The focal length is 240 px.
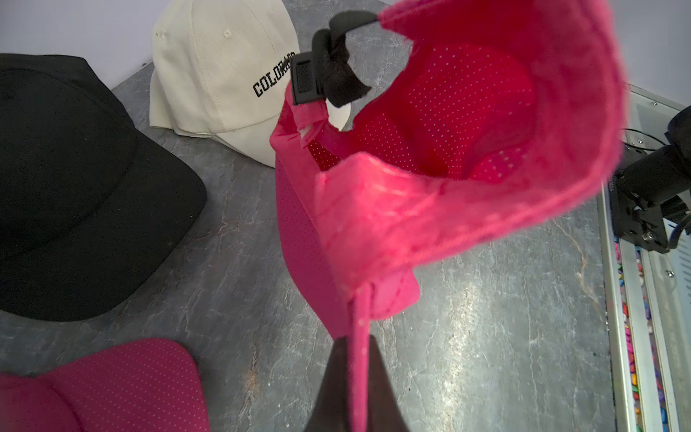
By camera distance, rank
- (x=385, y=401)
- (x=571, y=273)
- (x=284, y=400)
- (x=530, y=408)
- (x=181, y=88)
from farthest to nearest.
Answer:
(x=571, y=273)
(x=181, y=88)
(x=530, y=408)
(x=284, y=400)
(x=385, y=401)

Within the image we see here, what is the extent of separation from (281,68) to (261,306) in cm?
26.2

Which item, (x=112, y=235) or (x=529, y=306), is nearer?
(x=112, y=235)

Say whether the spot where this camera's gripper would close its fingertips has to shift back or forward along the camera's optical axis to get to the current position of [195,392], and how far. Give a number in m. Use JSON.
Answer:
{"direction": "forward", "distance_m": 0.108}

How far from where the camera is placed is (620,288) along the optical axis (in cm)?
31.4

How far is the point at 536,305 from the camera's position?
286mm

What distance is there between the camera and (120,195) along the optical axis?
240 millimetres

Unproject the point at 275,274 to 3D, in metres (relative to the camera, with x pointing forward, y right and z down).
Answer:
(0.262, -0.079, 0.063)

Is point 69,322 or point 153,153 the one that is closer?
point 69,322

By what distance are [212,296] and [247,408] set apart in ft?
0.33

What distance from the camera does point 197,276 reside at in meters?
0.25

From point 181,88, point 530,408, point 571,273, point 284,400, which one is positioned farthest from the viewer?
point 571,273

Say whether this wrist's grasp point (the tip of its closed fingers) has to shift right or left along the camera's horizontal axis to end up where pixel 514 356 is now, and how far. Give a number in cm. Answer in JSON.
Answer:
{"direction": "right", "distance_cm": 17.6}

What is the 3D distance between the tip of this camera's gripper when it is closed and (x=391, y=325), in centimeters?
17.7

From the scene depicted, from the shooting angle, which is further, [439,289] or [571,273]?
[571,273]

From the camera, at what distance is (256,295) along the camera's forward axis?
9.88 inches

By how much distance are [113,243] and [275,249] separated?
0.14 m

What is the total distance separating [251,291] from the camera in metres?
0.25

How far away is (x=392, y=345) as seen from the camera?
24.7cm

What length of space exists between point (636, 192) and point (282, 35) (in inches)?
21.22

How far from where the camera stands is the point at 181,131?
31.2cm

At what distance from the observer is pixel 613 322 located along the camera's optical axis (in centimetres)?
29.1

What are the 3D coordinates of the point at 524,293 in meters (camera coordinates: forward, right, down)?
(0.291, 0.211, 0.091)

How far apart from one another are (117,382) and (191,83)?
0.28m

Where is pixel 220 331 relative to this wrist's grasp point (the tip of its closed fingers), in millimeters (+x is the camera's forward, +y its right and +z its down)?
(138, -123, 56)

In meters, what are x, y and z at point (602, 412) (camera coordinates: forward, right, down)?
(0.246, 0.259, 0.191)

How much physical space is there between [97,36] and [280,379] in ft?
1.55
